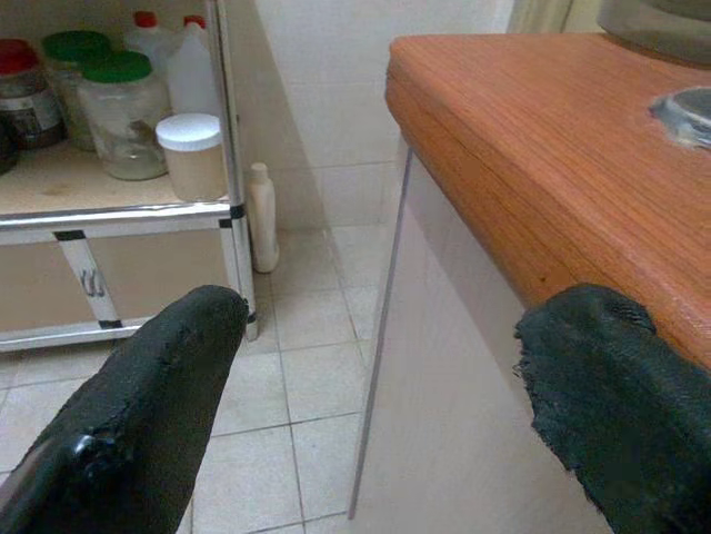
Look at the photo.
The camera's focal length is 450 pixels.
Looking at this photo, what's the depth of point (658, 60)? around 24.2 cm
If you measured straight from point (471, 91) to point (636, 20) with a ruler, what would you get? around 14.0 cm
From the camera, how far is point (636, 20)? around 25.7 cm
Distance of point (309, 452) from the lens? around 85.0 cm
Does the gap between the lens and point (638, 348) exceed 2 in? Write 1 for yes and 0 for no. 1
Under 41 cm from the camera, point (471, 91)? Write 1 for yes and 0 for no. 1
